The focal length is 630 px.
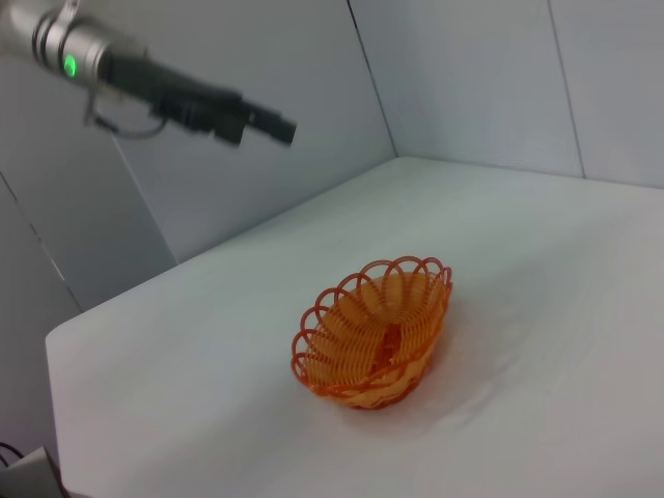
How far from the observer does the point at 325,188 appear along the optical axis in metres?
1.028

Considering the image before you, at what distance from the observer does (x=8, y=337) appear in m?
1.208

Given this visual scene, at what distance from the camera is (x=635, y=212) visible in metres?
0.590

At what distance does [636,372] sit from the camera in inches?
15.66

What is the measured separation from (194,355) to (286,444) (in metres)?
0.222

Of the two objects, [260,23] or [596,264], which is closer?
[596,264]

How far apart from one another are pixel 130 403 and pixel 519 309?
36.8 centimetres

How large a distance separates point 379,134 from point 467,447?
73.4cm

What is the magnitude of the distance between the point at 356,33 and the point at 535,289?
62.0 cm

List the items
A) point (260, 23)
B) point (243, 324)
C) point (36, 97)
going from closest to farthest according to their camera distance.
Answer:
point (243, 324)
point (260, 23)
point (36, 97)

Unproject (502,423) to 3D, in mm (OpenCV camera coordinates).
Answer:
(103, 109, 397)

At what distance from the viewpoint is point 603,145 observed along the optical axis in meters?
0.659

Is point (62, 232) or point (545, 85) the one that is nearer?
point (545, 85)

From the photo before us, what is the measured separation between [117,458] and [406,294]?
27.7 centimetres

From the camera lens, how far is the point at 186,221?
37.12 inches

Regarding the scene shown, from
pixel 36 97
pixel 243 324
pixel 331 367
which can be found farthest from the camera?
pixel 36 97

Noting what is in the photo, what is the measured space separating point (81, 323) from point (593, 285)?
657 mm

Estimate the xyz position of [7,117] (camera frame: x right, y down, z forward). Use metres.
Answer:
(-0.563, -0.226, 1.078)

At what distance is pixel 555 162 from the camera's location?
73.3 cm

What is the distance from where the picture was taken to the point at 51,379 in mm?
719

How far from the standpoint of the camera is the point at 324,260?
75.5 centimetres

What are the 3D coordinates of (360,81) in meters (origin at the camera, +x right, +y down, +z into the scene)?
(0.035, -0.274, 1.020)

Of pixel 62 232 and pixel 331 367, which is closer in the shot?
pixel 331 367
